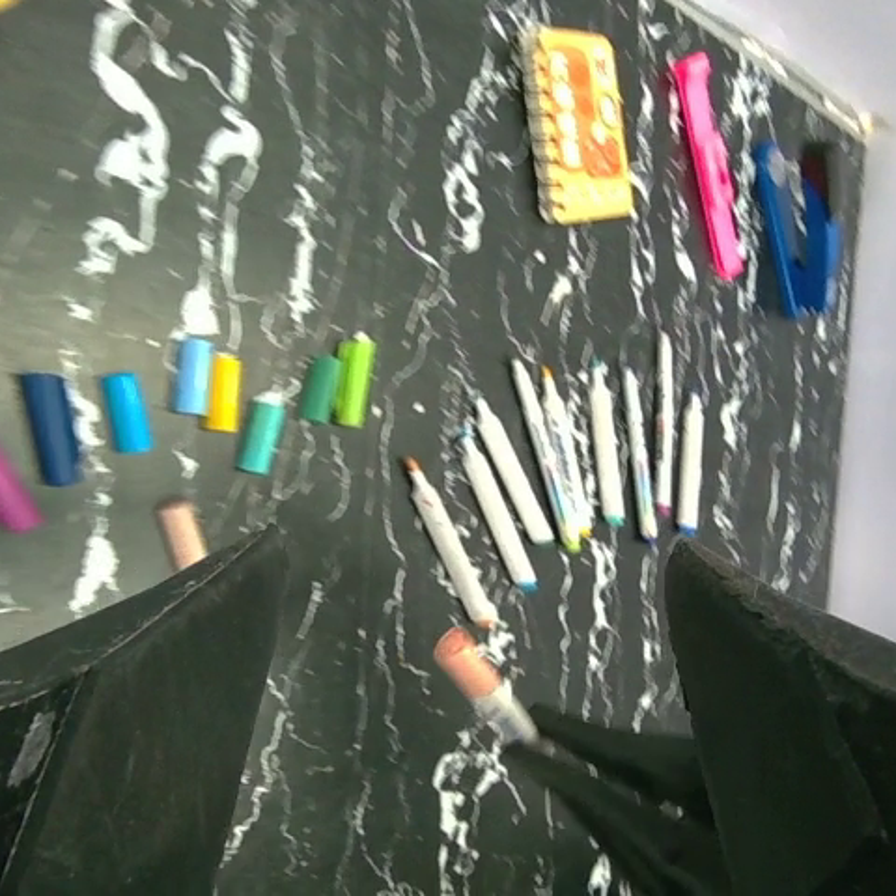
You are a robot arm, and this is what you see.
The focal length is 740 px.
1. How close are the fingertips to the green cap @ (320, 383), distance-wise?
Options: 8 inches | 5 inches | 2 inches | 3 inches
8 inches
